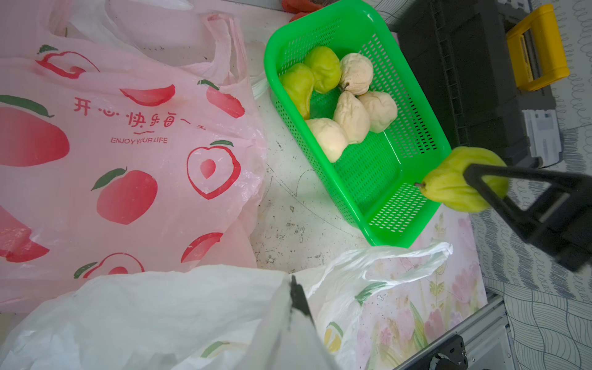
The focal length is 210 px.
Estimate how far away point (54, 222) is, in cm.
19.1
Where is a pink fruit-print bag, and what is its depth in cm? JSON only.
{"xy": [132, 137], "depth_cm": 23.5}
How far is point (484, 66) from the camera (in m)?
0.382
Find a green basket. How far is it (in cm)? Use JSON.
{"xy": [368, 181], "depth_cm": 44.6}
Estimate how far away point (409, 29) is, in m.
0.502
